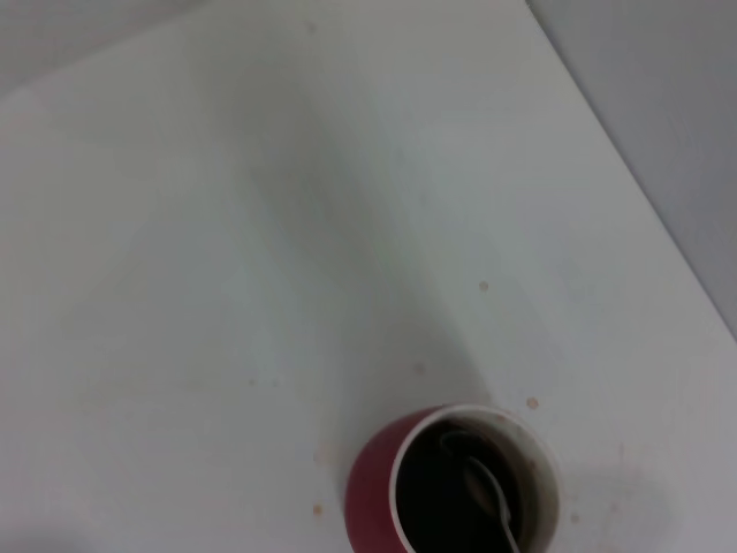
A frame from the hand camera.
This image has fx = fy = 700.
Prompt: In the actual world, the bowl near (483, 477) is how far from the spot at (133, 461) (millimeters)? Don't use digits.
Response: One hundred seventy-six millimetres.

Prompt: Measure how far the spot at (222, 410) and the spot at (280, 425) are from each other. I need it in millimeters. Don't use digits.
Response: Thirty-one millimetres.

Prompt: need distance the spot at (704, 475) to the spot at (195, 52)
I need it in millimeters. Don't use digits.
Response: Four hundred five millimetres.

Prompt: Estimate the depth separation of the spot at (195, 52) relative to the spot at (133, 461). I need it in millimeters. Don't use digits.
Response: Ninety-four millimetres.

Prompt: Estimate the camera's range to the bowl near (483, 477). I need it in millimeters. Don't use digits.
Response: Three hundred fifty-four millimetres.

